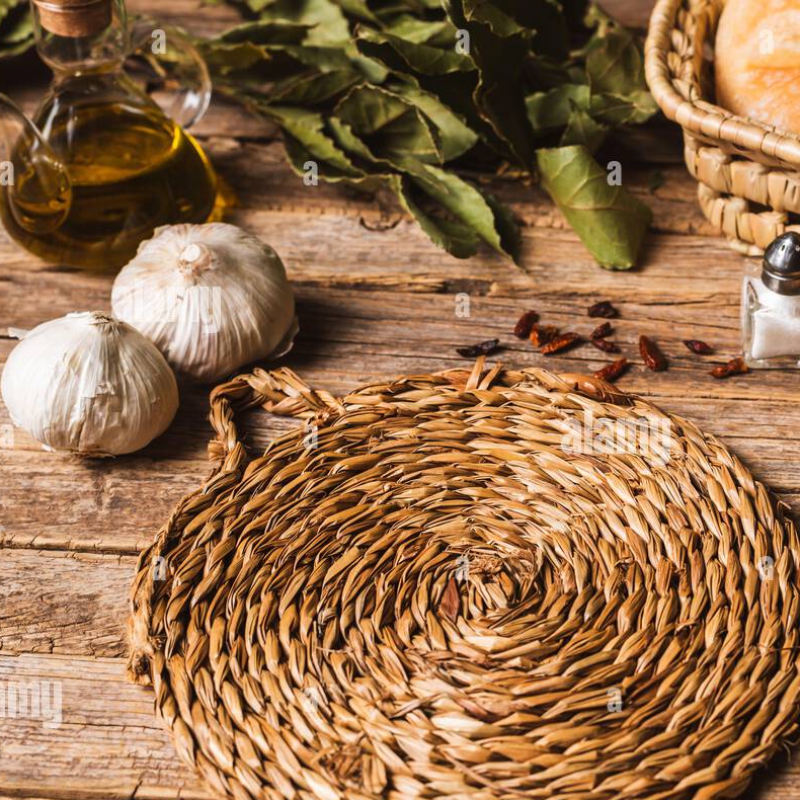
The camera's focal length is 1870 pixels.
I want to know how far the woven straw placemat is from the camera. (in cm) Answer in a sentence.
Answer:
I'd estimate 59.8 cm.
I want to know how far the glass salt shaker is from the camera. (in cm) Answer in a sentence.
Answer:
I'd estimate 68.2 cm.
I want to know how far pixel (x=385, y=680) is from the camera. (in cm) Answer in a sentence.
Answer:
I'd estimate 58.1 cm.
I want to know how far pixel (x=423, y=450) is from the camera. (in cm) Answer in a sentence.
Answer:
I'd estimate 65.2 cm.
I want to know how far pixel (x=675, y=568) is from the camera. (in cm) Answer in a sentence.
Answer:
I'd estimate 61.0 cm.
